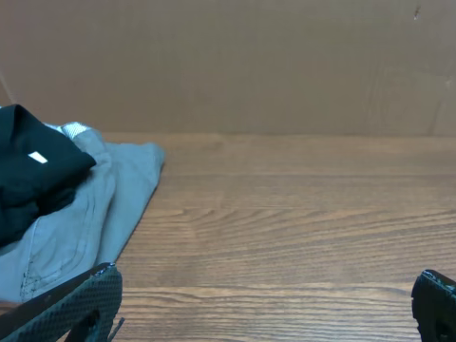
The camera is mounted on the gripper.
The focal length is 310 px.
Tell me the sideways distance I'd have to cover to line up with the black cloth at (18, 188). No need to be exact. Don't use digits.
twenty-three centimetres to the left
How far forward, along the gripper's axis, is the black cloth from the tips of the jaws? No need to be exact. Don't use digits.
eighteen centimetres
